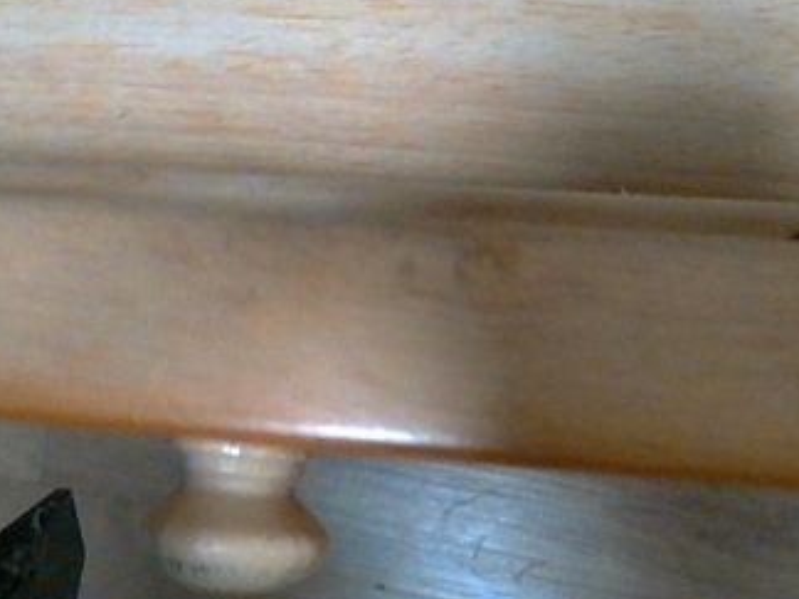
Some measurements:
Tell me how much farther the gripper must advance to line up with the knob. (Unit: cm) 0.9 centimetres
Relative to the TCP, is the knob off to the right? Nope
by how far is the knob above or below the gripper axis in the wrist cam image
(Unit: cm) 0.9 centimetres down
